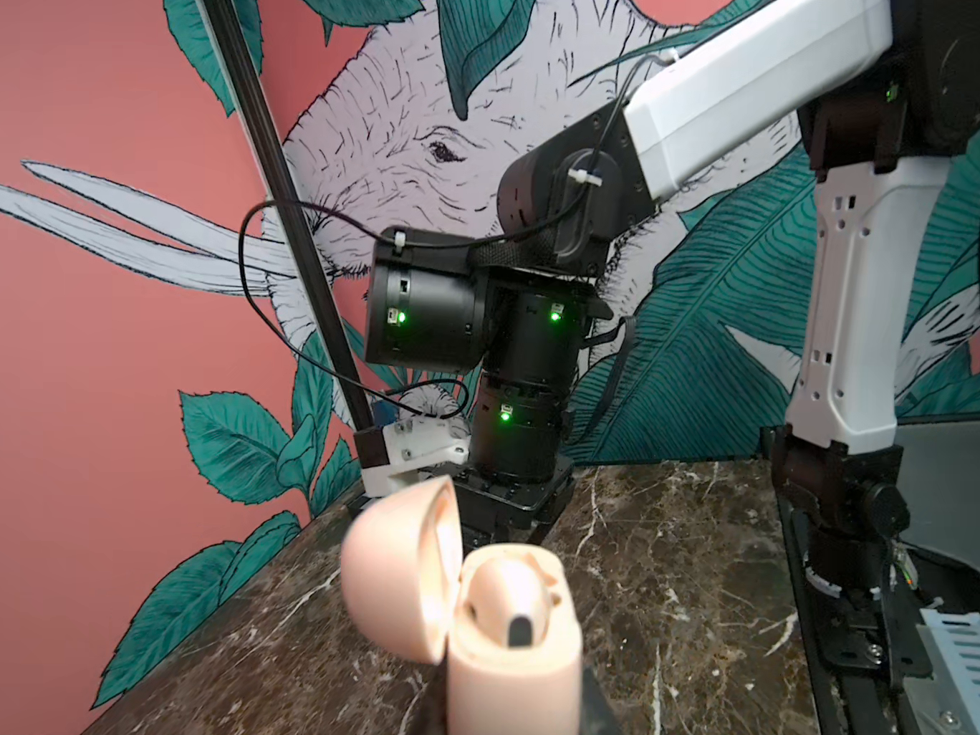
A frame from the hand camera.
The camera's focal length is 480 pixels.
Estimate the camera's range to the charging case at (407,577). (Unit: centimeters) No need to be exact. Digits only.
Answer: 8
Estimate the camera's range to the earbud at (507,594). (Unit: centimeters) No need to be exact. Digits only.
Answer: 7
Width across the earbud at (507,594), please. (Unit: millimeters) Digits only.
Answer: 13
